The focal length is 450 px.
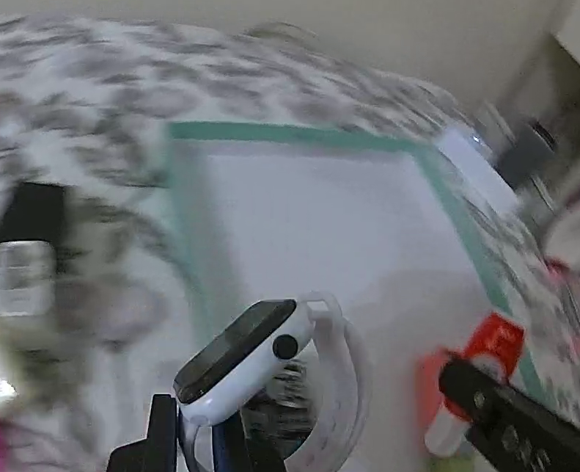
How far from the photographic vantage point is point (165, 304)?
25.6 centimetres

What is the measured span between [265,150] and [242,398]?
0.913 ft

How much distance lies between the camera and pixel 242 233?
1.003 ft

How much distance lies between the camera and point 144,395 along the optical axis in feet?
0.716

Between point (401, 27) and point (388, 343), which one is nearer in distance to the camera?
point (388, 343)

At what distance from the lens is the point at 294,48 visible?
1.683 ft

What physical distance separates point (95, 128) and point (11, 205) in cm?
11.7

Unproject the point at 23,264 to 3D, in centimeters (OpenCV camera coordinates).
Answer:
(-12.9, 1.2, 19.3)

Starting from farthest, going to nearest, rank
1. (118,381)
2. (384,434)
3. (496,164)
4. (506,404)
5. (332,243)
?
(496,164)
(332,243)
(384,434)
(118,381)
(506,404)

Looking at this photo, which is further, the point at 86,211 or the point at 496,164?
the point at 496,164

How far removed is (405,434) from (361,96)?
14.36 inches

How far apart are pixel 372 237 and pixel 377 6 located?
0.347m

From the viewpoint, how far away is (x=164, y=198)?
0.304m

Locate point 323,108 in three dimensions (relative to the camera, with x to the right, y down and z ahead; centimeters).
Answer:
(3.8, -12.9, 44.7)

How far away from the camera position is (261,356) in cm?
10.3

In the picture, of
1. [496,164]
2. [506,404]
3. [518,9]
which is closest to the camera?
[506,404]

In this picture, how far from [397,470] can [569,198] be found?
0.448m

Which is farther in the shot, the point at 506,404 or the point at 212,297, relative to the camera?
the point at 212,297

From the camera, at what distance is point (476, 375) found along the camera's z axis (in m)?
0.171

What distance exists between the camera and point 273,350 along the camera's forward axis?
0.104 m

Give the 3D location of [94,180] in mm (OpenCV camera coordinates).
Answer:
(-134, -41, 291)

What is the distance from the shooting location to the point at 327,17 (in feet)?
1.731

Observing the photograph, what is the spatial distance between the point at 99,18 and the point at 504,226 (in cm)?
49.3
